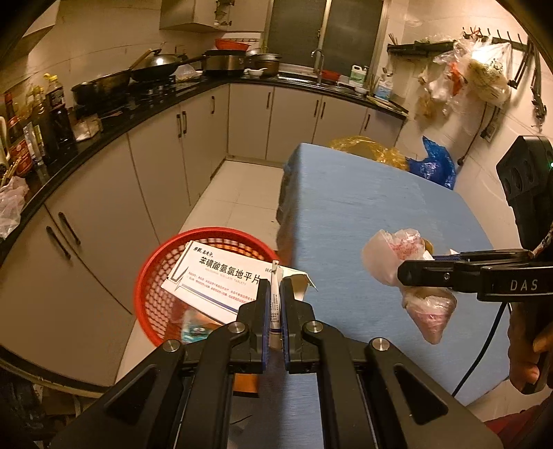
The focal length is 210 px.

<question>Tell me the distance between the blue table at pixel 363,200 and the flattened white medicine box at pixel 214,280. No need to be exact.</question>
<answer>16 inches</answer>
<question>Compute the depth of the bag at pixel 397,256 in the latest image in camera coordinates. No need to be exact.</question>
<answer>5 inches</answer>
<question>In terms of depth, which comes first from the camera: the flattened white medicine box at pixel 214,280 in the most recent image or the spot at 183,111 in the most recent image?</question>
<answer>the flattened white medicine box at pixel 214,280 in the most recent image</answer>
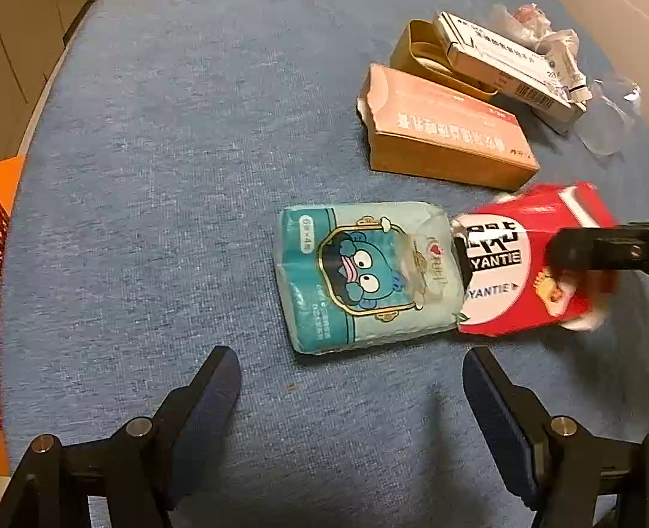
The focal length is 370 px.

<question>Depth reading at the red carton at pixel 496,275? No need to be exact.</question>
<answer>5 inches</answer>
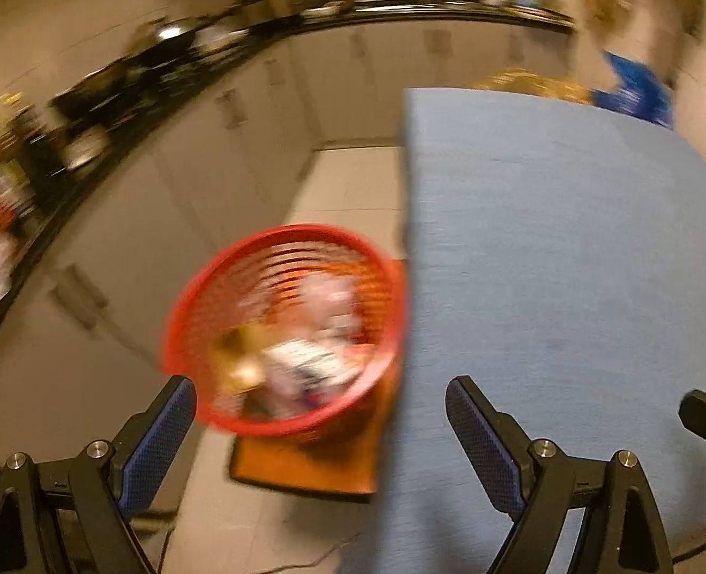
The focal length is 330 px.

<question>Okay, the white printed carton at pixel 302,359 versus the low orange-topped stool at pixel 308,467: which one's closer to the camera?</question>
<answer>the white printed carton</answer>
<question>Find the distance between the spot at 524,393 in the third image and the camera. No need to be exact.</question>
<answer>8 inches</answer>
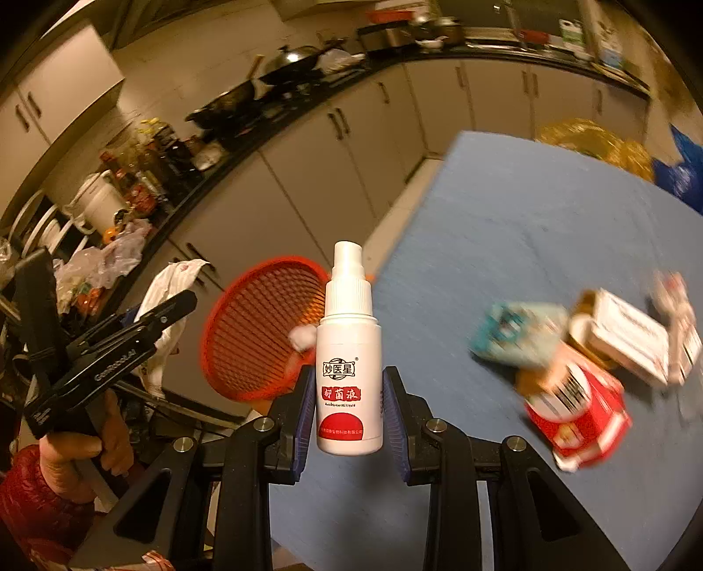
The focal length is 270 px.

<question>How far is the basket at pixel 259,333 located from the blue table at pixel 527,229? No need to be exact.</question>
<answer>17 inches</answer>
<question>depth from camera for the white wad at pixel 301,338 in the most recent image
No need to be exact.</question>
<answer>17 inches</answer>
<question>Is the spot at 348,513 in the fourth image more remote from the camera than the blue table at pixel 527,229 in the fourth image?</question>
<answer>no</answer>
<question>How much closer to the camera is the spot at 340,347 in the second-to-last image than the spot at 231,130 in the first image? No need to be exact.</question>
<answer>53 inches</answer>
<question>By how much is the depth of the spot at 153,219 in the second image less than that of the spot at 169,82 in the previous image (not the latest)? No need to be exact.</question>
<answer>26 inches</answer>
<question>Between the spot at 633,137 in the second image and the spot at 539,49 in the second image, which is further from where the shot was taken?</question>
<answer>the spot at 633,137 in the second image</answer>
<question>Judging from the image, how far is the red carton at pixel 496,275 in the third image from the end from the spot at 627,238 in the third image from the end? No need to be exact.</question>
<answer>2 inches</answer>
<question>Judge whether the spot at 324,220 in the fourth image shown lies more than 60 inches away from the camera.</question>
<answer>no</answer>
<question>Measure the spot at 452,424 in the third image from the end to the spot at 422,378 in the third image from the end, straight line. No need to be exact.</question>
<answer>1 inch</answer>
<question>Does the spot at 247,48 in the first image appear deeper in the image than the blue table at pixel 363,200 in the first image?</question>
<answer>yes</answer>
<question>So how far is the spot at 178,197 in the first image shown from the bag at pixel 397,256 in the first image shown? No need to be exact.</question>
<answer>46 inches</answer>
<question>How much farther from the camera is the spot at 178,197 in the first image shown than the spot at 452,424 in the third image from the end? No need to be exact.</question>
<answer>38 inches</answer>
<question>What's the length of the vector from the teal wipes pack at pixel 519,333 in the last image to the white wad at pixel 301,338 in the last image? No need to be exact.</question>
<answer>13 inches</answer>
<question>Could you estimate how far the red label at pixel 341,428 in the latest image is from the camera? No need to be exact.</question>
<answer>4 inches</answer>
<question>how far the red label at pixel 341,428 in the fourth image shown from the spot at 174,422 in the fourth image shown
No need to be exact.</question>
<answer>45 inches</answer>
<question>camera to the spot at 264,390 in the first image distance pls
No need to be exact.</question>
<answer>9 inches</answer>
